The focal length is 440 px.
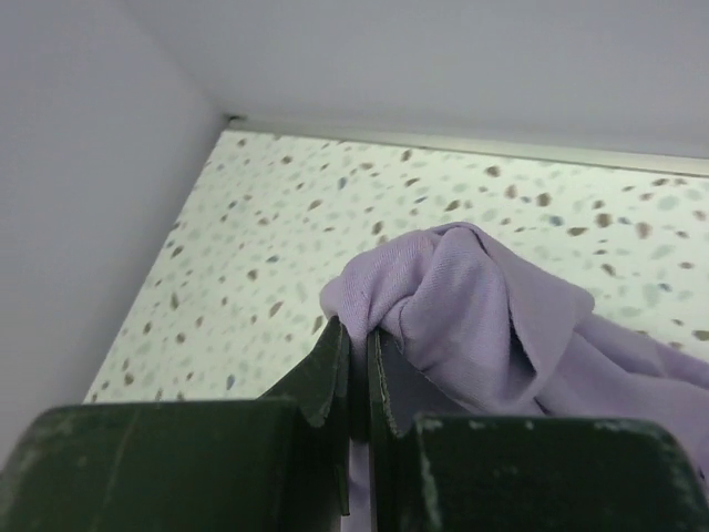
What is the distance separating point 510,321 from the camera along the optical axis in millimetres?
146

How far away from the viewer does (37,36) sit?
55.9 cm

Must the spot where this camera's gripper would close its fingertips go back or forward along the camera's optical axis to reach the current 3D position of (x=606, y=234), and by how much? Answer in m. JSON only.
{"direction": "forward", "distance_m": 0.338}

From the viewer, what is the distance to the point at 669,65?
0.409 metres

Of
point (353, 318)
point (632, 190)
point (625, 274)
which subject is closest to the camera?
point (353, 318)

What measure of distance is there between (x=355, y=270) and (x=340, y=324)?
1.7 centimetres

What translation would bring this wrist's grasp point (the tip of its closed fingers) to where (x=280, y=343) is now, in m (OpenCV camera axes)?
(-0.110, 0.077, 0.441)

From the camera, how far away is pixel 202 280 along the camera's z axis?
0.686 metres

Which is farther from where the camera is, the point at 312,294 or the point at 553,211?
the point at 312,294

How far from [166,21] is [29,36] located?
0.174 meters

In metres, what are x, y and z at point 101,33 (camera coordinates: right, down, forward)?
(-0.380, -0.346, 0.624)

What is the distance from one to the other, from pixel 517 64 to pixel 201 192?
54.7cm

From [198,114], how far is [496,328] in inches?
31.55

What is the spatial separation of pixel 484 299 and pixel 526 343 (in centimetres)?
2.2

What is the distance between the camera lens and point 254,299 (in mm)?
634

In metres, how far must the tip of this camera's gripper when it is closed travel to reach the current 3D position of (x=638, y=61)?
0.440

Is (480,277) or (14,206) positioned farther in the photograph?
(14,206)

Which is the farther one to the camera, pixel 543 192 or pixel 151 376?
pixel 151 376

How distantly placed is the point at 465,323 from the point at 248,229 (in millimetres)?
595

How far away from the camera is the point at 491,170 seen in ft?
1.872

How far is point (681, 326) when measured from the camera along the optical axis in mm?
428

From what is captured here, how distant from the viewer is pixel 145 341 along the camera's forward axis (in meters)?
0.682

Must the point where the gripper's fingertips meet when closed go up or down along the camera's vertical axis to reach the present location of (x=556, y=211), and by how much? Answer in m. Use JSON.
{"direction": "up", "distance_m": 0.092}

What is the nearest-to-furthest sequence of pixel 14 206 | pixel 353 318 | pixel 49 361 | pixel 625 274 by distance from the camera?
pixel 353 318 < pixel 625 274 < pixel 14 206 < pixel 49 361

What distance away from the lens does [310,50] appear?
576 mm

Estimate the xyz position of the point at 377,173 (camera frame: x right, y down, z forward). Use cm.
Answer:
(2.0, -14.5, 63.7)

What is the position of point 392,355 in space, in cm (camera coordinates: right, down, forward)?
(0.7, 2.0, 10.5)
